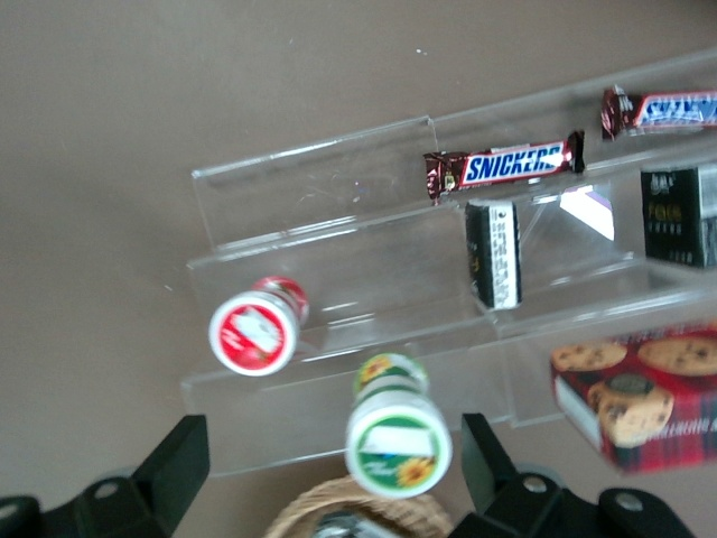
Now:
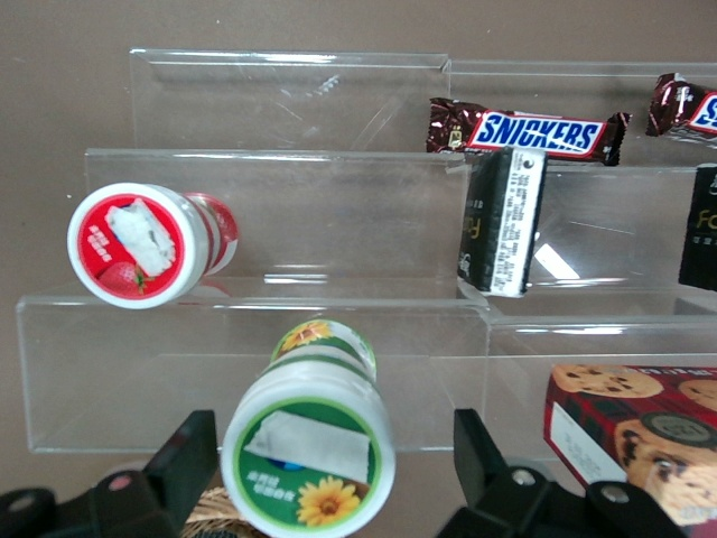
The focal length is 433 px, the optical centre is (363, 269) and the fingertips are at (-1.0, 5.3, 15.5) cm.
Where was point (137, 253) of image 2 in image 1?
[256, 340]
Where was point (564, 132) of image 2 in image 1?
[534, 157]
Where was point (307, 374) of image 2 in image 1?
[386, 401]
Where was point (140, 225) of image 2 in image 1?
[254, 323]
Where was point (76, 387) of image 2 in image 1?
[230, 429]
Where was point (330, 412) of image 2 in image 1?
[404, 421]
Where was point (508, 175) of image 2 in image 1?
[489, 226]
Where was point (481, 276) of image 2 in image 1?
[486, 297]
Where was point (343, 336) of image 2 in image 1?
[399, 364]
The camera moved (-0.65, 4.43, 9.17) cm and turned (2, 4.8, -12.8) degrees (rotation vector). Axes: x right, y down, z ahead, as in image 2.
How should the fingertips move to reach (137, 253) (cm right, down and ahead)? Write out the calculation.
Same point in image 1: (256, 340)
Lens distortion: small
With the camera's turn undone = (256, 340) rotated by (-2, -4.8, 12.8) degrees = (201, 327)
Parallax in y = 327 − 253 = 74 px
Pixels from centre = 327 − 269 = 58 px
Depth = (focal length × move down − pixels from centre × move ahead) / parallax = (433 × 4.43 − 58 × 9.17) / 74 = (1918.19 − 531.86) / 74 = 1386.33 / 74 = 18.7 cm
Right of the camera = (x − centre x) × depth / focal length = (137 − 363) × 18.7 / 433 = -9.8 cm
Down from the camera = (y − centre y) × depth / focal length = (253 − 269) × 18.7 / 433 = -0.7 cm
Offset = (right, down, depth) − fingertips = (-9.8, -0.7, 18.7) − (-1.0, 5.3, 15.5) = (-8.8, -6.0, 3.2) cm
Would closing now pinch that exact spot? no
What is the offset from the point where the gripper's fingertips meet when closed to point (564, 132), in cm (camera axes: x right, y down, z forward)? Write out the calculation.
Same point in image 1: (534, 157)
Lens distortion: small
With the camera's turn undone = (534, 157) rotated by (-2, -4.8, 12.8) degrees = (510, 211)
Parallax in y = 211 − 132 = 79 px
Pixels from centre = 211 − 269 = -58 px
Depth = (focal length × move down − pixels from centre × move ahead) / parallax = (433 × 4.43 − (-58) × 9.17) / 79 = (1918.19 − (-531.86)) / 79 = 2450.05 / 79 = 31.0 cm
Right of the camera = (x − centre x) × depth / focal length = (564 − 363) × 31.0 / 433 = 14.4 cm
Down from the camera = (y − centre y) × depth / focal length = (132 − 269) × 31.0 / 433 = -9.8 cm
Offset = (right, down, depth) − fingertips = (14.4, -9.8, 31.0) − (-1.0, 5.3, 15.5) = (15.4, -15.1, 15.5) cm
Would closing now pinch that exact spot? no
